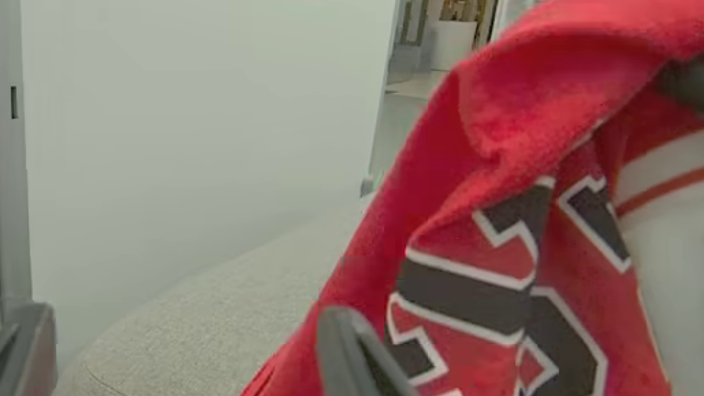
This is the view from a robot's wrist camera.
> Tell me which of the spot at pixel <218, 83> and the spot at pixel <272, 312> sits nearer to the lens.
The spot at pixel <272, 312>
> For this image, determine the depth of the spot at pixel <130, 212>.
872 millimeters
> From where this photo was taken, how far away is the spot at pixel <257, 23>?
1006 millimeters
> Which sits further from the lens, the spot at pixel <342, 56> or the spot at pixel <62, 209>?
The spot at pixel <342, 56>
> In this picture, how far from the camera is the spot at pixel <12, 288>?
720 millimeters
